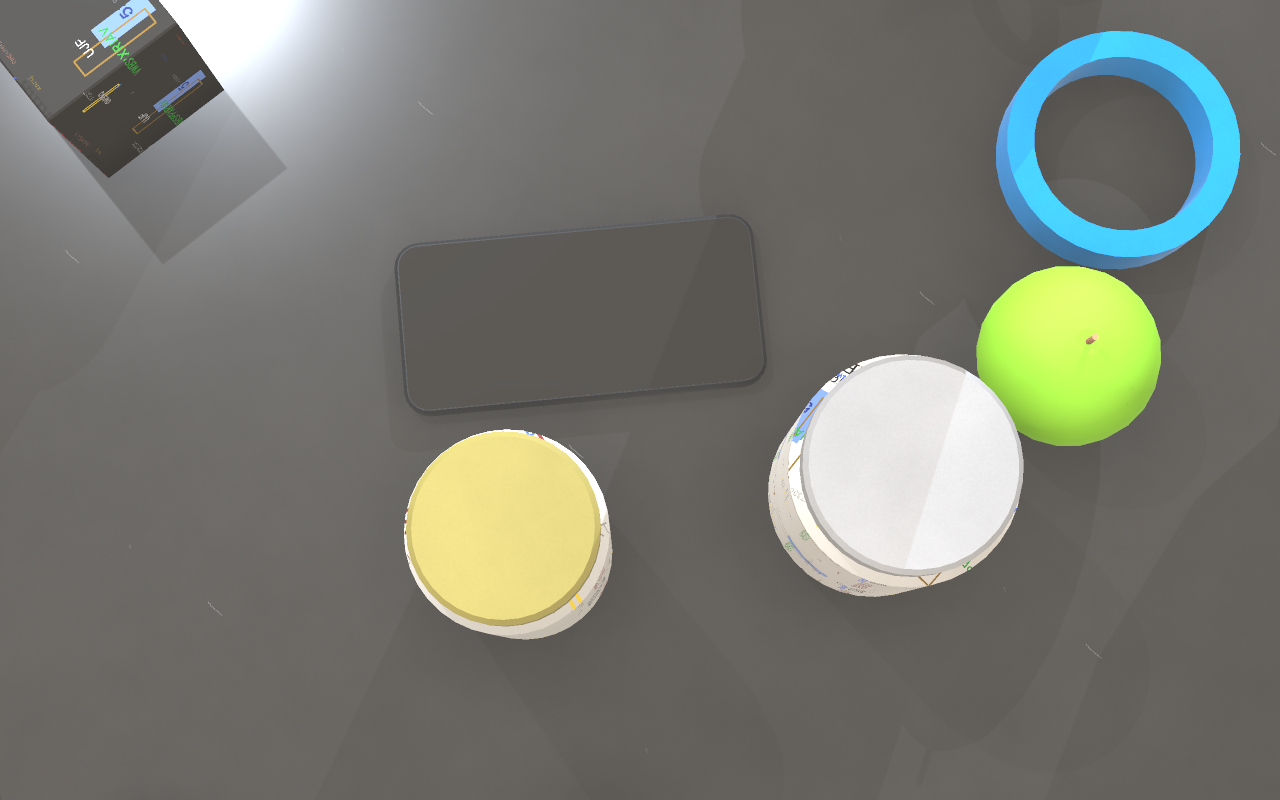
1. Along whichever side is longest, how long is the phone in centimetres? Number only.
15.4
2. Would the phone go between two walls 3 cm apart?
No.
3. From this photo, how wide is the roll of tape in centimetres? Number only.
10.3
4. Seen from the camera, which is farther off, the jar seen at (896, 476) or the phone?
phone
